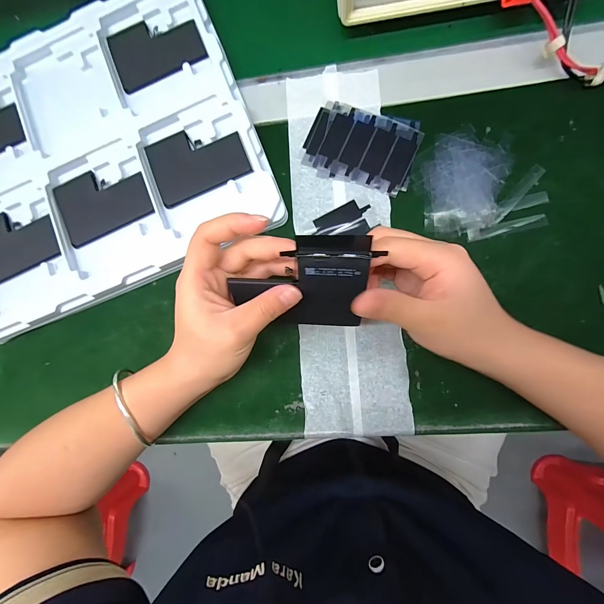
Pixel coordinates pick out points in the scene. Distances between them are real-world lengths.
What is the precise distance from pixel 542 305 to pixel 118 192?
0.400m

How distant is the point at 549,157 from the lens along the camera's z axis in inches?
10.32

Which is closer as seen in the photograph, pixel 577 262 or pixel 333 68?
pixel 577 262

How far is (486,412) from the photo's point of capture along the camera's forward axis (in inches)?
9.66

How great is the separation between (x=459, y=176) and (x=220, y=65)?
0.803 feet

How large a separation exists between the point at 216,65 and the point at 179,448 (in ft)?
3.605

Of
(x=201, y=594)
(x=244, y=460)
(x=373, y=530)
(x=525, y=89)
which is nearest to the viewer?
(x=201, y=594)

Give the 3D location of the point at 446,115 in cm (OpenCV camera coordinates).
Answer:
(13.3, -17.1, 27.5)

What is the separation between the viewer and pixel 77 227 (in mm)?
288

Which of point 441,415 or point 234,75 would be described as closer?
point 441,415

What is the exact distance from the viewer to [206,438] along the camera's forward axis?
262 millimetres

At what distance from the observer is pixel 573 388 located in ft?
0.605

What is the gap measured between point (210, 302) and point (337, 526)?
8.50 inches

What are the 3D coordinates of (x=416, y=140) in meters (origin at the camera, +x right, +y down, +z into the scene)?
(0.105, -0.147, 0.275)

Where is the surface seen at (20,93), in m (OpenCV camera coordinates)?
(-0.291, -0.215, 0.304)

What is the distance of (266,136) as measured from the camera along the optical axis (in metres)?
0.292

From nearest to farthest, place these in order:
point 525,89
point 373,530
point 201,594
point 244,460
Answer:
point 201,594, point 373,530, point 525,89, point 244,460

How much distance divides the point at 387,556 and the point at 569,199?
12.82 inches

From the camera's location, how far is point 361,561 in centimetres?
21.7

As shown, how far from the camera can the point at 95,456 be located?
8.57 inches

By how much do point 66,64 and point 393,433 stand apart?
1.583 ft

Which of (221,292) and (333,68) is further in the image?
(333,68)

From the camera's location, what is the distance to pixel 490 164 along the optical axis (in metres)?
0.267
